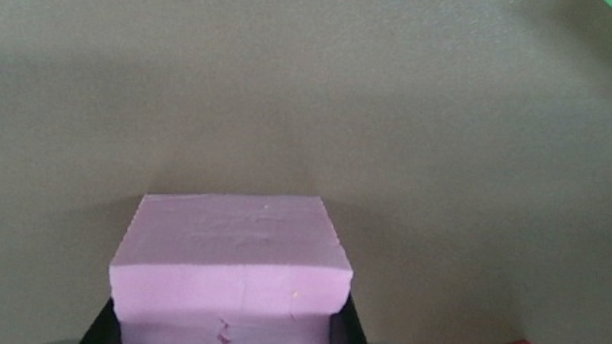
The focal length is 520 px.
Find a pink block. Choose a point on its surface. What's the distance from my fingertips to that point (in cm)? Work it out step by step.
Where the fingertips would meet: at (231, 333), depth ≈ 16.4 cm
Pink block: at (228, 284), depth ≈ 13.3 cm
Forward = object depth - fingertip depth = 13.3 - 16.4 = -3.1 cm
Right of the fingertips ≈ 0.1 cm
Down from the fingertips ≈ -2.4 cm
Distance = √(forward² + right² + down²) = √((-3.1)² + 0.1² + (-2.4)²) = 3.9 cm
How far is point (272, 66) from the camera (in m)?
0.178
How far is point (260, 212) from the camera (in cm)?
17.0
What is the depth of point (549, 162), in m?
0.192
